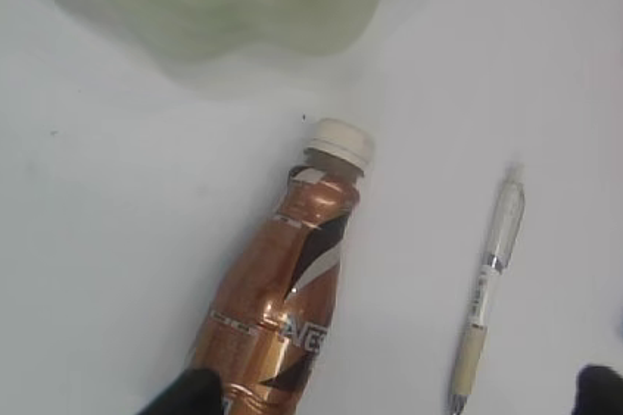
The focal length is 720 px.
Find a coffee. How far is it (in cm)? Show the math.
Pixel: (283, 320)
Endpoints: (230, 267), (334, 309)
Apparent span = sqrt((334 - 230)^2 + (309 - 267)^2) = 112 px
True span: about 5.3 cm
Depth = focal length * true span / apparent span = 720 * 5.3 / 112 = 34.1 cm
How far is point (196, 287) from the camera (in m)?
0.37
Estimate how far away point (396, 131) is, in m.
0.40
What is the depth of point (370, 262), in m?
0.40
